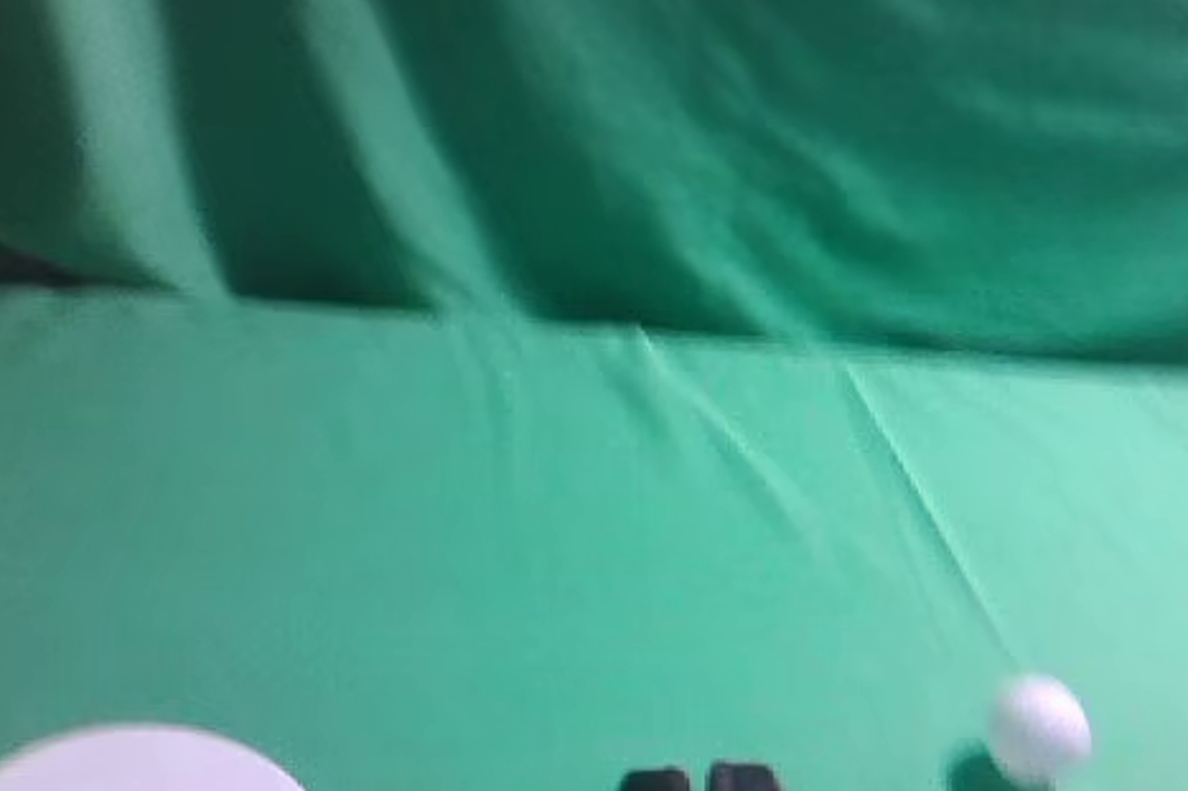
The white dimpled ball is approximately 1.6 inches in width.
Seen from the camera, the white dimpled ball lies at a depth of 19.2 inches.
